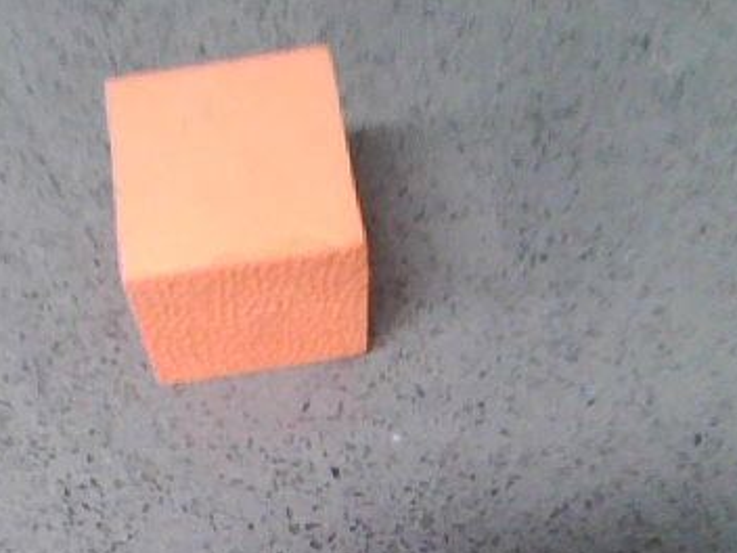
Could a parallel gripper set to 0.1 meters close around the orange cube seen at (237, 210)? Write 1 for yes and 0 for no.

1

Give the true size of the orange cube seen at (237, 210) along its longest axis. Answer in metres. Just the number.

0.083

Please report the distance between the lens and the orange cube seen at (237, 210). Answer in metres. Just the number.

0.247

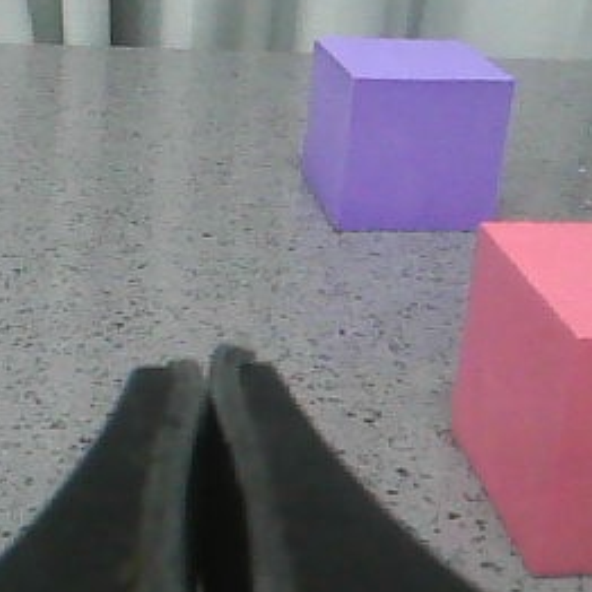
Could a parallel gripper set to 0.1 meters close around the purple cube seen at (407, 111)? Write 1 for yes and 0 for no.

1

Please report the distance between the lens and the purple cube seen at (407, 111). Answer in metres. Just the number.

0.398

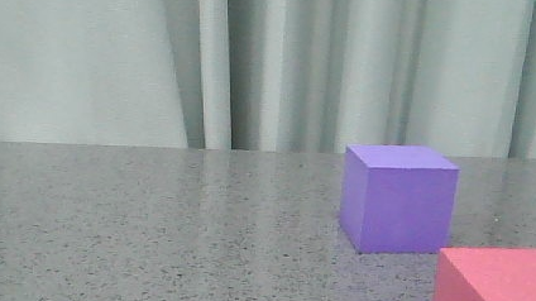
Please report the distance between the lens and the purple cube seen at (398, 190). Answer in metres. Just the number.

0.399

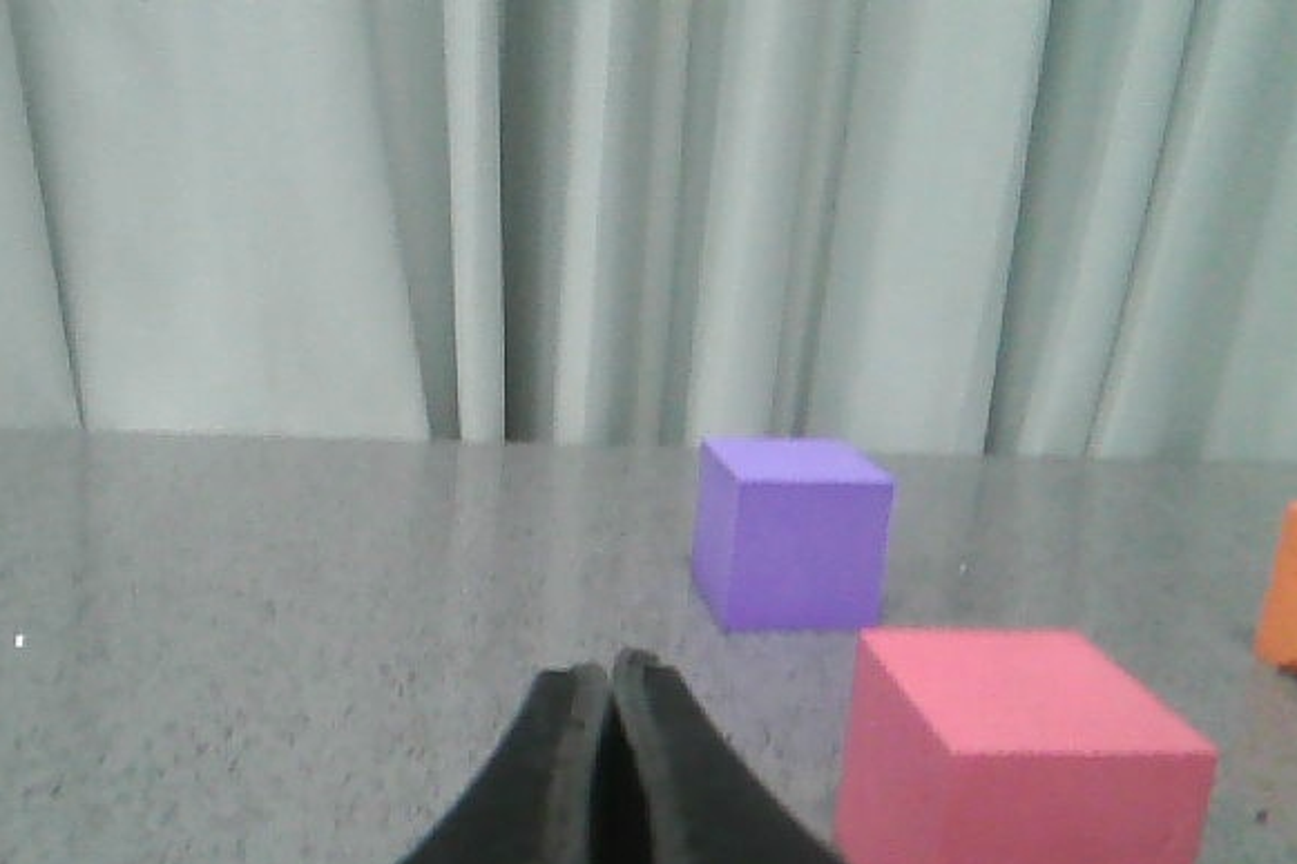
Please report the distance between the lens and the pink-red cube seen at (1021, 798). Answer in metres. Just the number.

0.231

